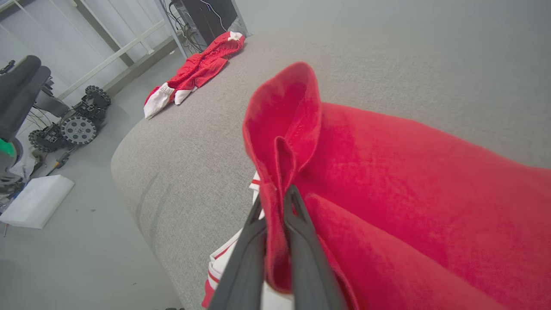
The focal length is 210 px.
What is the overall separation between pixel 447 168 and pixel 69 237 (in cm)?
137.9

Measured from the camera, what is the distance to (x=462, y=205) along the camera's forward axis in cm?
12.2

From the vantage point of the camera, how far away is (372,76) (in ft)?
0.782

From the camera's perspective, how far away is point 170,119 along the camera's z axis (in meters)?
0.386

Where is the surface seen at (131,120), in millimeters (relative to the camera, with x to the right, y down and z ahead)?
(-1000, -356, 1469)

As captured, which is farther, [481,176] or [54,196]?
[54,196]

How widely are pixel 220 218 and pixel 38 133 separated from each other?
5.660 ft

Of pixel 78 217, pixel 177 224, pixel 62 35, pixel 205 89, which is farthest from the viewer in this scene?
pixel 62 35

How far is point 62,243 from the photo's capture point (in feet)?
3.116

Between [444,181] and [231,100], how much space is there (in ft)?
0.941

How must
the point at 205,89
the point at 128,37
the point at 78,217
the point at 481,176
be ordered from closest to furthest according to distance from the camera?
the point at 481,176
the point at 205,89
the point at 78,217
the point at 128,37

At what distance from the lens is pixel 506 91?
0.545 feet

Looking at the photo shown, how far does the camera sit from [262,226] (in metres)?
0.076

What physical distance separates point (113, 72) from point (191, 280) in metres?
2.455

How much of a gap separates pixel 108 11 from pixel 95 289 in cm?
218.5

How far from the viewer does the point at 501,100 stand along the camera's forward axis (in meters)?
0.163

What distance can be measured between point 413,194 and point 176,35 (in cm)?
202.1

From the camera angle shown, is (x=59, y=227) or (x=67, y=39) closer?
(x=59, y=227)

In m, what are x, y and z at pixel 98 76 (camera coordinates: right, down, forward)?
(-1.570, -0.844, 1.848)

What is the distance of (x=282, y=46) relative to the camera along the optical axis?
39.7 cm

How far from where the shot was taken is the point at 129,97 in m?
1.778

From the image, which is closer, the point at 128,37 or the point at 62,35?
the point at 62,35

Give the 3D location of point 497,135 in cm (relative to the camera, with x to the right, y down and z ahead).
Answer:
(16.3, -2.6, 14.7)
